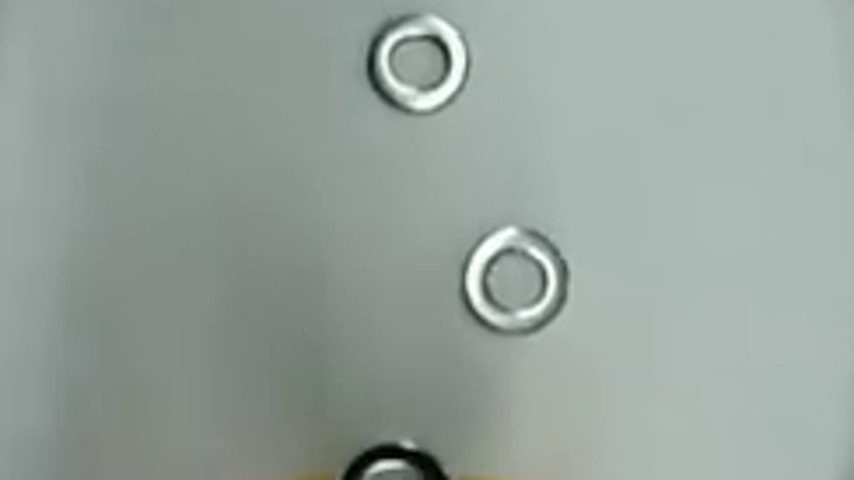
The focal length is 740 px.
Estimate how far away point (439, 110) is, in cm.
14.1
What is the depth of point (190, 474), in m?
0.127
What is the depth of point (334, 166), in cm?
13.9
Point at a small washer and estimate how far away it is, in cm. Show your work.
Pixel: (418, 96)
Opposite edges: (369, 64), (467, 64)
Span in the image = 467 - 369 = 98 px
Physical span ≈ 1.9 cm
Distance = focal length × physical span / span in the image = 740 × 1.9 / 98 = 14.3 cm
